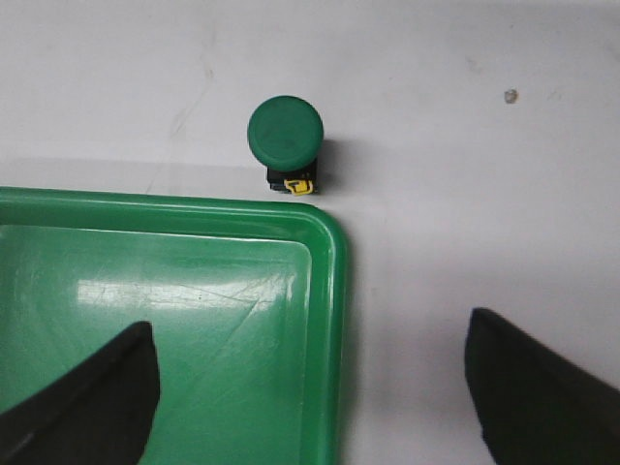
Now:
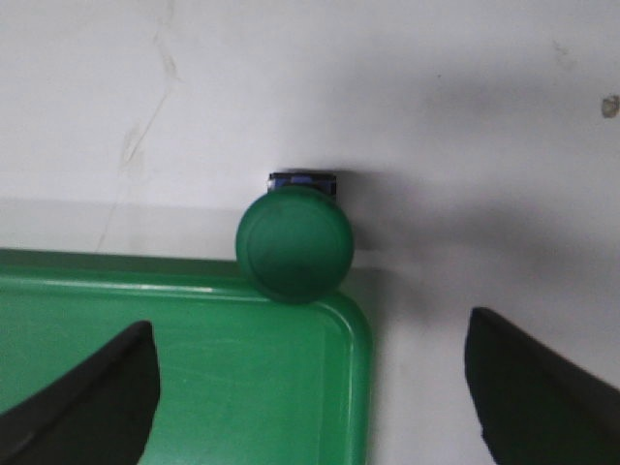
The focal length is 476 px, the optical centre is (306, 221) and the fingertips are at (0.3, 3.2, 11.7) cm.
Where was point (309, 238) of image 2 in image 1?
[295, 125]
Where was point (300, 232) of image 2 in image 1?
[289, 118]
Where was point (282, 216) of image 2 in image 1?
[277, 108]
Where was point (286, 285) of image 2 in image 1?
[279, 153]
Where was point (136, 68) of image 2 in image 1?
[186, 74]
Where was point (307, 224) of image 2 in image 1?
[294, 113]
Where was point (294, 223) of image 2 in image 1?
[285, 113]
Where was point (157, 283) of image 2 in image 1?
[186, 204]
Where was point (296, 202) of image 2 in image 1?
[287, 101]
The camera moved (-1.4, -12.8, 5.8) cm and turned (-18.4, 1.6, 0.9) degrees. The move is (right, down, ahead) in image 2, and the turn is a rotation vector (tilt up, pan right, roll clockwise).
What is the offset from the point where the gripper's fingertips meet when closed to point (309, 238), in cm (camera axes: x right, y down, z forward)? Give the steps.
In image 1: (295, 125)
Lens distortion: small
Without the rotation = (295, 125) rotated by (18.4, -1.6, -0.9) degrees = (276, -52)
Parallax in y = -52 - 238 = -290 px
Pixels from centre = -52 - 221 = -273 px
Depth = (focal length * move down - pixels from centre * move ahead) / parallax = (476 * (-12.8) - (-273) * 5.8) / (-290) = (-6092.8 - (-1583.4)) / (-290) = -4509.4 / (-290) = 15.5 cm
Right of the camera = (x - centre x) * depth / focal length = (309 - 306) * 15.5 / 476 = 0.1 cm
Down from the camera = (y - centre y) * depth / focal length = (238 - 221) * 15.5 / 476 = 0.6 cm
Offset = (right, down, depth) - fingertips = (0.1, 0.6, 15.5) - (0.3, 3.2, 11.7) = (-0.2, -2.6, 3.8) cm
If I closed now, would that point be between the fingertips? no
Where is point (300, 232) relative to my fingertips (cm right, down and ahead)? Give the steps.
In image 1: (289, 118)
Lens distortion: small
Without the rotation = (289, 118) rotated by (18.4, -1.6, -0.9) degrees = (269, -60)
Parallax in y = -60 - 232 = -292 px
Pixels from centre = -60 - 221 = -281 px
Depth = (focal length * move down - pixels from centre * move ahead) / parallax = (476 * (-12.8) - (-281) * 5.8) / (-292) = (-6092.8 - (-1629.8)) / (-292) = -4463 / (-292) = 15.3 cm
Right of the camera = (x - centre x) * depth / focal length = (300 - 306) * 15.3 / 476 = -0.2 cm
Down from the camera = (y - centre y) * depth / focal length = (232 - 221) * 15.3 / 476 = 0.4 cm
Offset = (right, down, depth) - fingertips = (-0.2, 0.4, 15.3) - (0.3, 3.2, 11.7) = (-0.5, -2.8, 3.6) cm
If I closed now, would that point be between the fingertips? no
